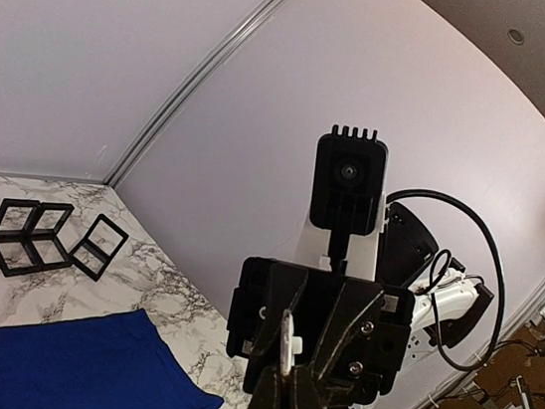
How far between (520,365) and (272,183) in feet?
2.902

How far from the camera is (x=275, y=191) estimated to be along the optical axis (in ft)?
2.602

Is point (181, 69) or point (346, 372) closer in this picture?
point (346, 372)

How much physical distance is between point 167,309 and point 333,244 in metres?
0.538

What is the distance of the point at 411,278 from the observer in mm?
241

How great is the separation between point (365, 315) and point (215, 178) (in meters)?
0.721

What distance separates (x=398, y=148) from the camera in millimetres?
736

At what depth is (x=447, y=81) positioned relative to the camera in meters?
0.709

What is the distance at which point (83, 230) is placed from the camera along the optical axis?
598 millimetres

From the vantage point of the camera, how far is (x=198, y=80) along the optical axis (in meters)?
0.820

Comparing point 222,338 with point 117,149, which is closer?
point 222,338

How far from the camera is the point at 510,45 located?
1597mm

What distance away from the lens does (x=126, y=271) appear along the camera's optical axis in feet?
2.020

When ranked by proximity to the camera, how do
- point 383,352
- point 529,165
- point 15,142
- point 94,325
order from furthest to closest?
point 529,165 → point 15,142 → point 94,325 → point 383,352

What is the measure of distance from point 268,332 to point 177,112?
826 millimetres

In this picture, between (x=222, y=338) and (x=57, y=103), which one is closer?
(x=57, y=103)

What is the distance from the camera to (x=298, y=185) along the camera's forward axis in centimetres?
78.2

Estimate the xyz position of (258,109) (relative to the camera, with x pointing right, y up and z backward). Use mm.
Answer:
(-36, 232, -805)

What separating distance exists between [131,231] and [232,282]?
27.5 centimetres

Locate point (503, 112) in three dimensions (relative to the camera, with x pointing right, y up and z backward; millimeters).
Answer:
(574, 229, -677)

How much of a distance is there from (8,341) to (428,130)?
0.875 metres

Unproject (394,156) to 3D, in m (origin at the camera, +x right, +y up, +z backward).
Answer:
(0.282, 0.111, -0.738)

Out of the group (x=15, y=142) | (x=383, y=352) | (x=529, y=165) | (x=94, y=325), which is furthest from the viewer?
(x=529, y=165)
